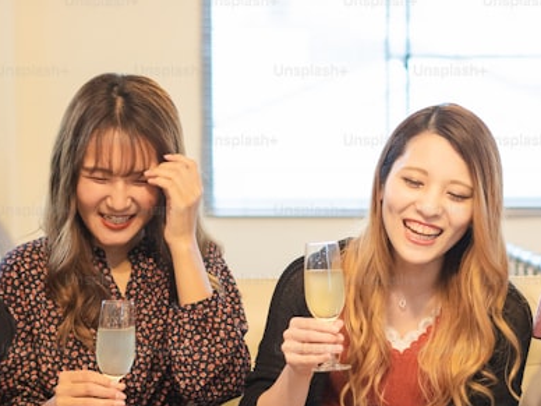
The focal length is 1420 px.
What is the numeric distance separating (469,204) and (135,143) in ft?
1.87

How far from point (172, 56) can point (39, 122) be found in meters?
0.70

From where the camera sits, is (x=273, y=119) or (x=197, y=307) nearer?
(x=197, y=307)

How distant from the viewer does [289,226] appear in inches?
270

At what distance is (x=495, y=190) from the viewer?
2.42 metres

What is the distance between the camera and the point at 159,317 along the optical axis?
96.6 inches

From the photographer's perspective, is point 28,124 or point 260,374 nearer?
point 260,374

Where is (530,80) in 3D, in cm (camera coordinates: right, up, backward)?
(126, 59, -689)

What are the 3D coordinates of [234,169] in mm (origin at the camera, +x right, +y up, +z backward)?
(-172, 161, -6943)

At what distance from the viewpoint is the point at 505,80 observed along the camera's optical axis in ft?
22.7

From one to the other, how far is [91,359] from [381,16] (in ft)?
15.5

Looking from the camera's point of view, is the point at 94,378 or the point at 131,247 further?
the point at 131,247

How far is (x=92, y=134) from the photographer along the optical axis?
2422mm

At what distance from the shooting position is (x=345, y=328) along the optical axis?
242 centimetres

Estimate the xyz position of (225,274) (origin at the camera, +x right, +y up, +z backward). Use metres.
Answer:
(-0.08, -0.13, -2.50)

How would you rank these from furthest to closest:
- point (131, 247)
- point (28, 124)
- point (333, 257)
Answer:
point (28, 124), point (131, 247), point (333, 257)

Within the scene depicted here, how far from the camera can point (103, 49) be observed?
687 cm

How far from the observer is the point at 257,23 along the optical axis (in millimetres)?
6934

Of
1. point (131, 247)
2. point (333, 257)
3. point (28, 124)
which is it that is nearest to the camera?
point (333, 257)

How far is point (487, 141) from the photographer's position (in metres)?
2.40

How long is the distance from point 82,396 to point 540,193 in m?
5.01

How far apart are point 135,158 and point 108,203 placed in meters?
0.09

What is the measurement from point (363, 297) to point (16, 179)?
461 cm
